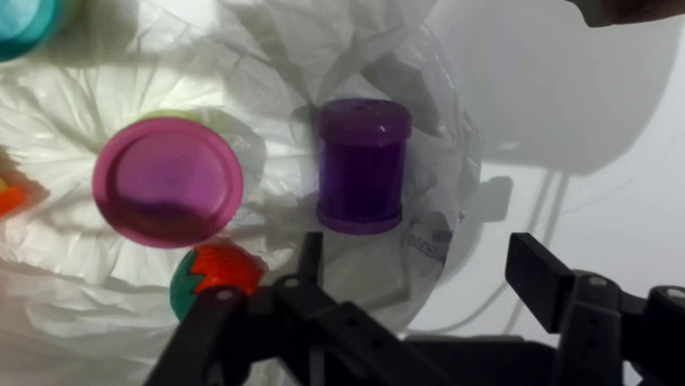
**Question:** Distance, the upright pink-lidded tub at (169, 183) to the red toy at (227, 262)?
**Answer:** That's roughly 6.7 centimetres.

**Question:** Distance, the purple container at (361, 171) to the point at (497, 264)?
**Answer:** That's roughly 17.4 centimetres.

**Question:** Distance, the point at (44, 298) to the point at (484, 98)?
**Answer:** That's roughly 25.5 centimetres.

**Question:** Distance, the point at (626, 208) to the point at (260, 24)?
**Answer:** That's roughly 31.5 centimetres.

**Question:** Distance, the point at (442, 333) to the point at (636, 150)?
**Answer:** That's roughly 20.2 centimetres.

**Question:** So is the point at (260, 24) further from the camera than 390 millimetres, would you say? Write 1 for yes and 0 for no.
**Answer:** 0

